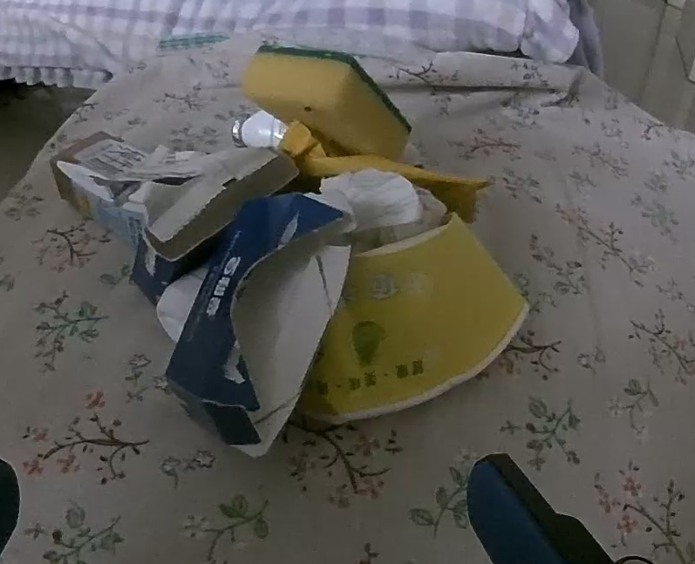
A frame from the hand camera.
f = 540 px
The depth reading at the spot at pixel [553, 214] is 35.2 cm.
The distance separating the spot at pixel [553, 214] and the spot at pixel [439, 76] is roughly 14.6 cm.
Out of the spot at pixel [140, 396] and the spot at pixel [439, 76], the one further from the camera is the spot at pixel [439, 76].
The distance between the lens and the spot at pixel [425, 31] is 40.6 cm.
